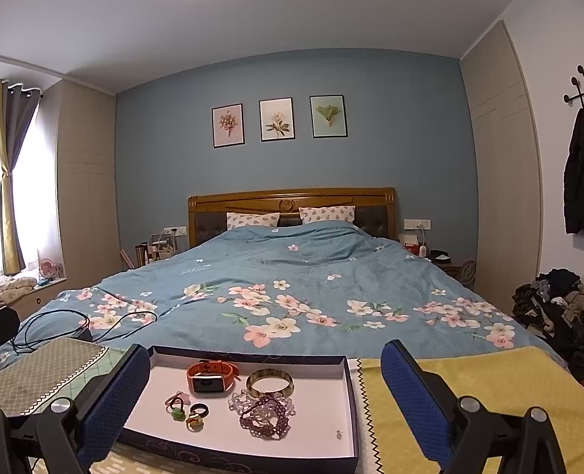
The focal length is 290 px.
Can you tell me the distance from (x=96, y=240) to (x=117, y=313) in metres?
1.984

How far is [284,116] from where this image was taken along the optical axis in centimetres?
237.6

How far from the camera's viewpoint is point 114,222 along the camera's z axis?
2631mm

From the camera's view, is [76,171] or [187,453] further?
[76,171]

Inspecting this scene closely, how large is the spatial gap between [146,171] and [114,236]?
774 millimetres

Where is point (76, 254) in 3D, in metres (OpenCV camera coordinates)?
(-1.952, 0.113, 2.057)

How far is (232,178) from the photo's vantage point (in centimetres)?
249.0

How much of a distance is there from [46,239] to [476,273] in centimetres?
399.6

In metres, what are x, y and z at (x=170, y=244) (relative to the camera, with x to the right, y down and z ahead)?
(-1.173, 0.054, 2.597)

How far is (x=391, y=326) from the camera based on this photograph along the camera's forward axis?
2.283 ft

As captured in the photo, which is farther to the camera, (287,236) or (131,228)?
(131,228)

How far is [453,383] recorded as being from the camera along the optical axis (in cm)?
30.7

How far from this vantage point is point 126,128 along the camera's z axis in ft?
8.431

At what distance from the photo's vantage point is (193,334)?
605 millimetres

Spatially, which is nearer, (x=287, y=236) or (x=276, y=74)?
(x=287, y=236)

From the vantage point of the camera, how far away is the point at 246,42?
6.890ft

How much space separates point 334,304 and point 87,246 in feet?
8.036

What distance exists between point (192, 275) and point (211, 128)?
1.808 meters

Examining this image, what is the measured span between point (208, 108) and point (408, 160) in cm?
186.6

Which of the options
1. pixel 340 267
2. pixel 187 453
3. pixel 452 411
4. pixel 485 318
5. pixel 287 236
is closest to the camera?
pixel 452 411

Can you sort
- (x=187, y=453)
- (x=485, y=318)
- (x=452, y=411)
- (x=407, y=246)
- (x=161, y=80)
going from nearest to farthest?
(x=452, y=411)
(x=187, y=453)
(x=485, y=318)
(x=407, y=246)
(x=161, y=80)

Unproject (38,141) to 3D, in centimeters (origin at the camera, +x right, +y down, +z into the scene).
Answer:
(-234.5, -101.6, 179.5)

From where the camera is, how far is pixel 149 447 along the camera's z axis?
0.199m
